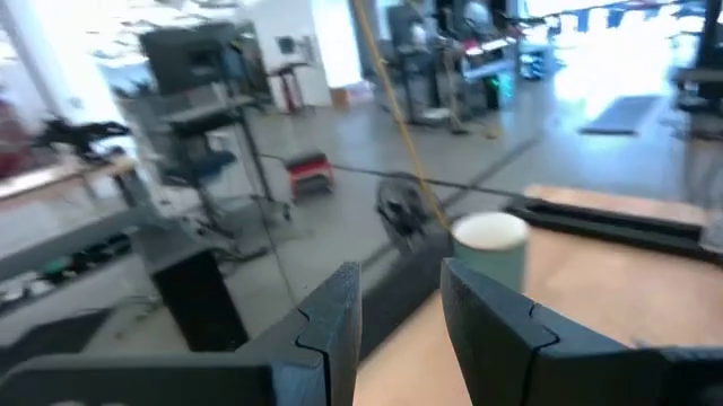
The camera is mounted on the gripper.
Prompt: Let me check the distance from the spot at (641, 44) to the spot at (62, 291). I need it in cm. Reply in plain English.
Response: The vector from the spot at (641, 44) to the spot at (62, 291) has a length of 639 cm.

Prompt: how far between the spot at (121, 51) and the spot at (377, 219)
I need it in cm. Reply in plain English.
Response: Measured point to point, the spot at (121, 51) and the spot at (377, 219) are 291 cm apart.

Prompt: Which has the lower depth value, the spot at (641, 44) or the spot at (121, 51)? Reply in plain English.
Response: In the depth comparison of the spot at (641, 44) and the spot at (121, 51), the closer one is the spot at (121, 51).

Prompt: Verify: the spot at (486, 31) has smaller depth from the camera than the spot at (18, 164).
Response: Nope.

Prompt: Say the depth of the spot at (62, 291). I need it in cm. Reply in plain English.
Response: Measured from the camera, the spot at (62, 291) is 253 cm away.

Prompt: Which is closer to where the photo was taken from, the spot at (377, 219) or the spot at (473, 105)? Reply in plain English.
Response: The nearer to the camera, of the spot at (377, 219) and the spot at (473, 105), is the spot at (377, 219).

